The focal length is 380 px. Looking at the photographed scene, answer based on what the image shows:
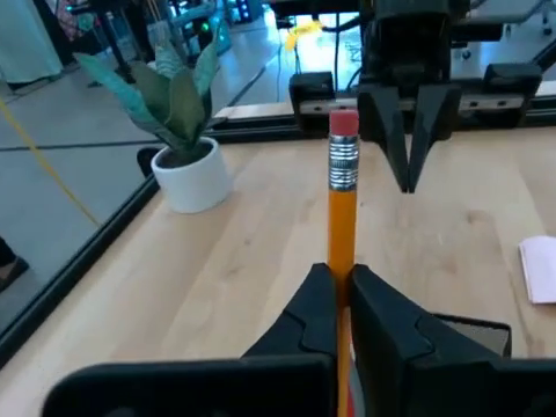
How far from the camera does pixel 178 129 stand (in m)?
0.49

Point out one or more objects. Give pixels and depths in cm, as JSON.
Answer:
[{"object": "pencil", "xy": [341, 226], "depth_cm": 10.1}]

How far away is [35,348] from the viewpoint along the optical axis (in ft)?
1.34

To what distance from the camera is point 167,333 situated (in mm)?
384

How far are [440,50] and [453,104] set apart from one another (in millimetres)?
43

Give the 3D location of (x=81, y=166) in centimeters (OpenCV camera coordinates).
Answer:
(-161.5, -34.8, 321.5)

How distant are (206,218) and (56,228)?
7.565 feet

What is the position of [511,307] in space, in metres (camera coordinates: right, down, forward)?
(0.209, 0.089, 0.318)

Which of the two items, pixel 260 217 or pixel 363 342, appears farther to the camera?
pixel 260 217

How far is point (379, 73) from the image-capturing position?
0.28 metres

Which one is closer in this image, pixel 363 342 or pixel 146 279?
pixel 363 342

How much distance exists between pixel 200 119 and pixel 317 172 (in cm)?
18.8

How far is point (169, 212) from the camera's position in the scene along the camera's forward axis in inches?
22.29

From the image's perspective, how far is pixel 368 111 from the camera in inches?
10.68

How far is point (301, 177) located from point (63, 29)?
5950 mm

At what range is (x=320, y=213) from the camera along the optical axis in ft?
1.60

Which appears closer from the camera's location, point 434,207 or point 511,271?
point 511,271

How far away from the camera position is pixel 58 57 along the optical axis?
5396mm
